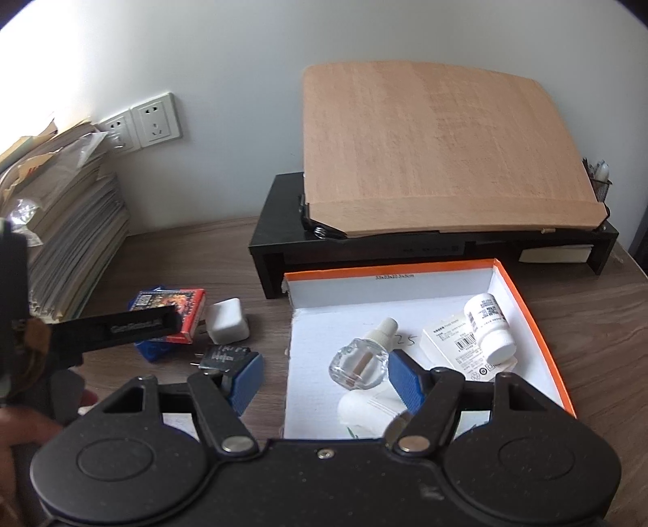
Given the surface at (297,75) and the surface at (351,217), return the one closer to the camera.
surface at (351,217)
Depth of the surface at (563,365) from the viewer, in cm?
23.0
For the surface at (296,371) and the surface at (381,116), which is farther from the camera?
surface at (381,116)
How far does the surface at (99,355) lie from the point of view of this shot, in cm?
30.0
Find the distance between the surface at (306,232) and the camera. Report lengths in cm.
30.3
